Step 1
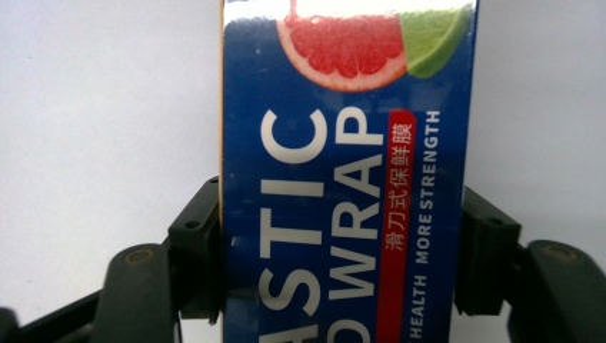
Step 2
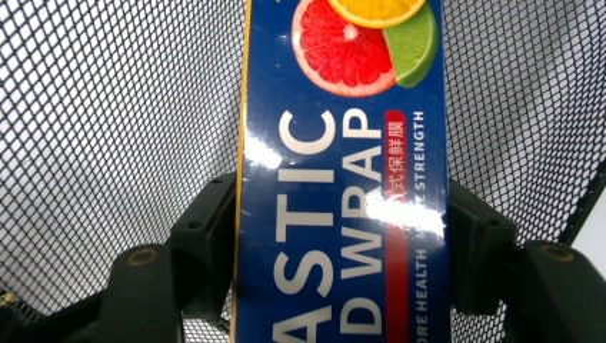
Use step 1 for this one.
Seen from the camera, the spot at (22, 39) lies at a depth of 13.1 cm.
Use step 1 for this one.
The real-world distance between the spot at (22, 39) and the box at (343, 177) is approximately 15.8 cm.
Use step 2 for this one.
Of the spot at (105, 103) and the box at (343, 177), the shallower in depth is the box at (343, 177).
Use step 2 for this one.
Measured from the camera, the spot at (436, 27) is 8.3 cm away.
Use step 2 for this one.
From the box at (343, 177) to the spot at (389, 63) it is 3.3 cm.
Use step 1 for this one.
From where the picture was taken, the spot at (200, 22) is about 12.1 cm away.
